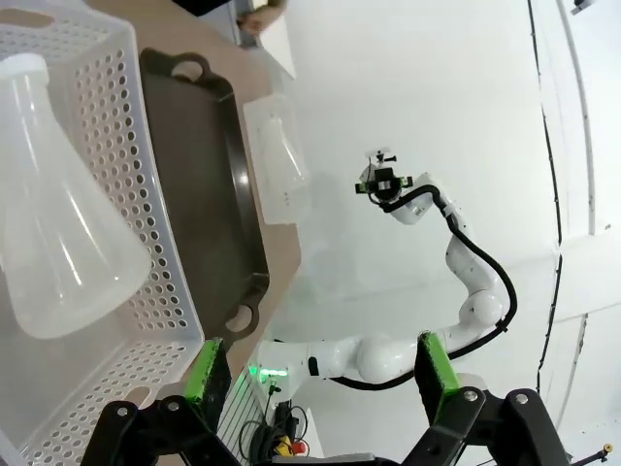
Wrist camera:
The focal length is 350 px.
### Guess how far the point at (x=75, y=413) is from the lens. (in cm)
approximately 20.0 cm

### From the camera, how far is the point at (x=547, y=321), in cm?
approximately 177.5 cm

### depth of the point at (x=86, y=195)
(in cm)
approximately 18.5 cm

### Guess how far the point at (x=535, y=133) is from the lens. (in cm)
approximately 146.6 cm

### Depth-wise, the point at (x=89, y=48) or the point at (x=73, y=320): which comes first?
the point at (x=73, y=320)

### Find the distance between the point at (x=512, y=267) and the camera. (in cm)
approximately 170.0 cm

